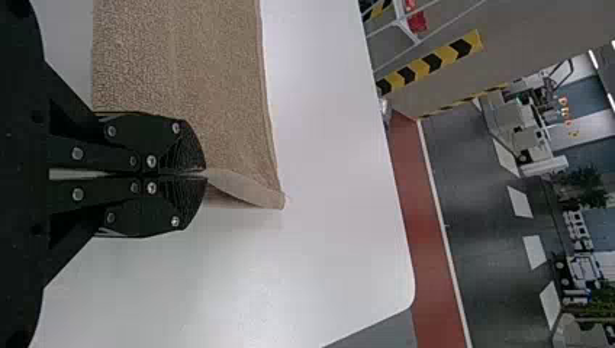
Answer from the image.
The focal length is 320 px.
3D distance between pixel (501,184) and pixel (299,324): 20 ft
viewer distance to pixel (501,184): 17 ft
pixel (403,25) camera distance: 6 ft
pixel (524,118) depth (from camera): 21 ft
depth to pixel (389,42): 8 ft
